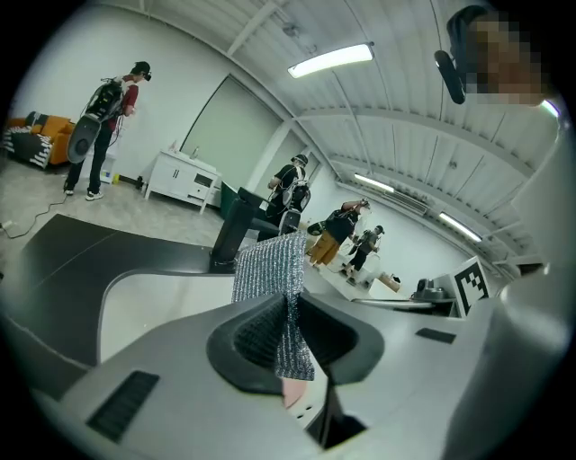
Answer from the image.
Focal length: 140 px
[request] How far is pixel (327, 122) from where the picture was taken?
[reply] 242 cm
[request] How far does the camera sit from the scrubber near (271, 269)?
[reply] 11 cm
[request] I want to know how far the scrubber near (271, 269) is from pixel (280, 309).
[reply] 3 cm
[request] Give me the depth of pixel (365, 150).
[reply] 229 cm
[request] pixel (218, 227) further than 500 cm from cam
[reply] No
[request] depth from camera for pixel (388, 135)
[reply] 175 cm
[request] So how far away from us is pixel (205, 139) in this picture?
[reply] 202 cm
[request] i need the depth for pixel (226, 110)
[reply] 193 cm
